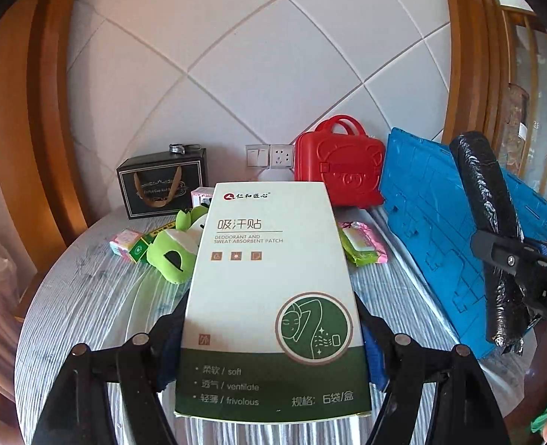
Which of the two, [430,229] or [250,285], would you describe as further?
[430,229]

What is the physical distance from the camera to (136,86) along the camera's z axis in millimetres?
519

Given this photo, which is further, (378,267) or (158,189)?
(158,189)

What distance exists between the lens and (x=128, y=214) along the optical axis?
0.62 meters

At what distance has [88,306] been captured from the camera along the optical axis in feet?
1.12

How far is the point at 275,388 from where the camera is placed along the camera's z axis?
0.225 ft

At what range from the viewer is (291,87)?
0.63 metres

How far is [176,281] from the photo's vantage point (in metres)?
0.38

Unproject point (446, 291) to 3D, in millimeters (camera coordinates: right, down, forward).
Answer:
(349, 133, 350)

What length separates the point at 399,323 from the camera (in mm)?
361

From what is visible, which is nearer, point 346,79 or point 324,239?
point 324,239

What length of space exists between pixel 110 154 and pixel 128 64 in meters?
0.31

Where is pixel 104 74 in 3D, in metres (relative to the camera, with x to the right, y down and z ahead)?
(-0.526, -0.478, 0.459)

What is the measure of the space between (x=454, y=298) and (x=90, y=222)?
42.04 inches

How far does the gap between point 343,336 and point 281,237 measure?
0.06 meters

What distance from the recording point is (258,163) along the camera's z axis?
0.73 metres

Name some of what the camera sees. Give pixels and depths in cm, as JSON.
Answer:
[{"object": "green plush", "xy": [173, 247], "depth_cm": 38.8}, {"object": "bench", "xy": [84, 302], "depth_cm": 34.8}, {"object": "white-and-green patch box", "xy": [270, 298], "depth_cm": 9.8}, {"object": "wipes pack", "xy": [363, 242], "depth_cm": 53.6}]

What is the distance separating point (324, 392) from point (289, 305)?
0.04m
